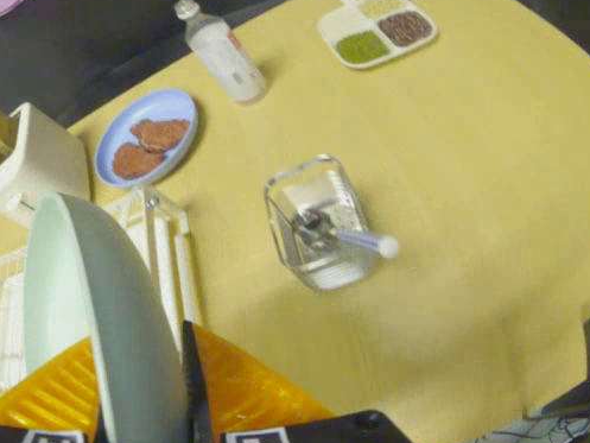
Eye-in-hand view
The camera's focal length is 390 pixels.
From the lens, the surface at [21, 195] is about 0.465m away.
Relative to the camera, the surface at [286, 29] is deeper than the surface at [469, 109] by 0.160m.
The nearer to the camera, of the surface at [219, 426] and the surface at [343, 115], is the surface at [219, 426].
